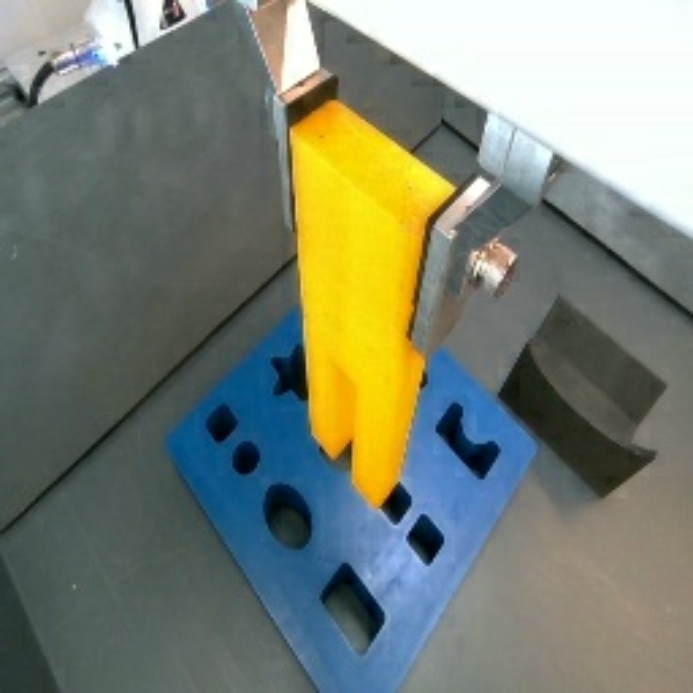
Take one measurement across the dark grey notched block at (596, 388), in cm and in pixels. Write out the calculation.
Real span ≈ 11.4 cm
Opposite edges: (544, 441), (630, 355)
Span in the image = √((630 - 544)² + (441 - 355)²) = 122 px
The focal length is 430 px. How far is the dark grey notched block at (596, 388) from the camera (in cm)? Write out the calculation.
Depth = focal length · real span / span in the image = 430 · 11.4 / 122 = 40.2 cm
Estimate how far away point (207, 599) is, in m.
0.347
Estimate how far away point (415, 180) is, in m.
0.121
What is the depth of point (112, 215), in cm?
38.6
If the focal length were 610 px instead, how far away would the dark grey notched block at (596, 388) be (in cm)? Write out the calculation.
Depth = focal length · real span / span in the image = 610 · 11.4 / 122 = 57.0 cm
